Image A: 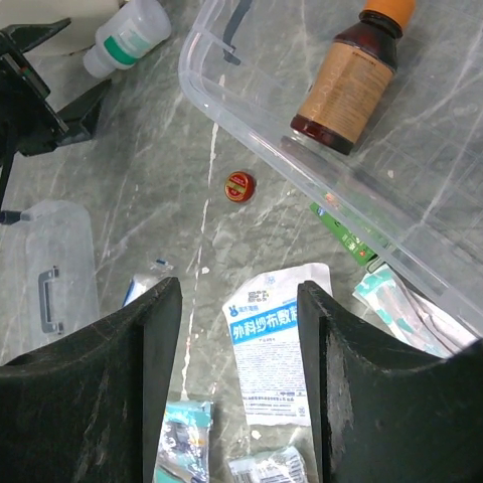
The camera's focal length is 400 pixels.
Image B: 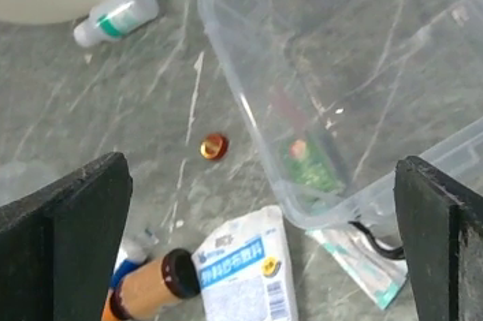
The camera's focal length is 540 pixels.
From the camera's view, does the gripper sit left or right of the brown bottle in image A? Left
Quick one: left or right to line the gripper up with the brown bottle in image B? Left
